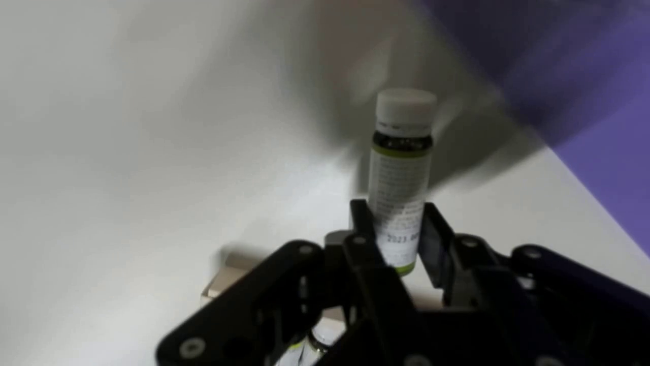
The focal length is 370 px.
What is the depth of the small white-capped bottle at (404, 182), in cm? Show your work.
Actual span ~ 2.4 cm
Endpoints: (368, 178), (427, 185)
Apparent span = sqrt((427 - 368)**2 + (185 - 178)**2) = 59 px
Depth = focal length * actual span / apparent span = 370 * 2.4 / 59 = 15.1 cm
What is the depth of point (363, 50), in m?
0.161
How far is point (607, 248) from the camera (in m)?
0.196
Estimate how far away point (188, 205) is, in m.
0.204
